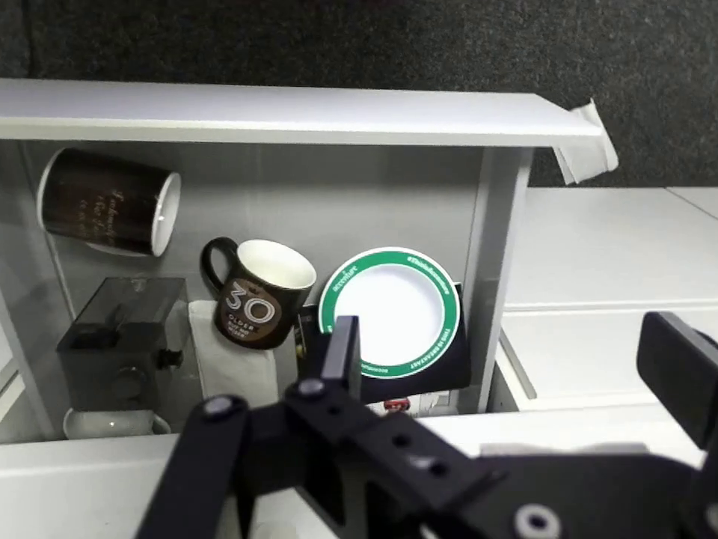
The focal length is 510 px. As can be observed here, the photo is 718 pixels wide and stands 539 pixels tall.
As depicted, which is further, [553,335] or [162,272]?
[553,335]

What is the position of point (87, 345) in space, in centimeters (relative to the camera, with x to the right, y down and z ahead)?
(-25.4, 7.1, 50.3)

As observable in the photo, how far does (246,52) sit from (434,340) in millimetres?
808

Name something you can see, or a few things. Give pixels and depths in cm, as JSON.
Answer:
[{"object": "open drawer", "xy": [247, 117], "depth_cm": 44.8}, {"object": "black mug", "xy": [262, 302], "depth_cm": 54.4}]

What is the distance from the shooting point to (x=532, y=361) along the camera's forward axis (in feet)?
2.07

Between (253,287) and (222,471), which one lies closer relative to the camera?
(222,471)

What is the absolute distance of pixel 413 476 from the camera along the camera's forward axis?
80mm

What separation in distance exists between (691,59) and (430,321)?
42.02 inches

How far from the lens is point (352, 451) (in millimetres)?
92

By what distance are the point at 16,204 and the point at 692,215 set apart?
1201 millimetres

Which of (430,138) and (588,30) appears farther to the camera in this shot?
(588,30)

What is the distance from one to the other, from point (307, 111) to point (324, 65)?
719 millimetres

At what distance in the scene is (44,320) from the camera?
609 millimetres

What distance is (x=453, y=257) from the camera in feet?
2.08

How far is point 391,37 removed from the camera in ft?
3.65

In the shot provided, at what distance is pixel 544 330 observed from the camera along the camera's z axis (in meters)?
0.69

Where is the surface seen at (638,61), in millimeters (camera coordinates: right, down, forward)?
(665, -496, 1172)

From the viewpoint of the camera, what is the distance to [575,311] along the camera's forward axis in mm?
734
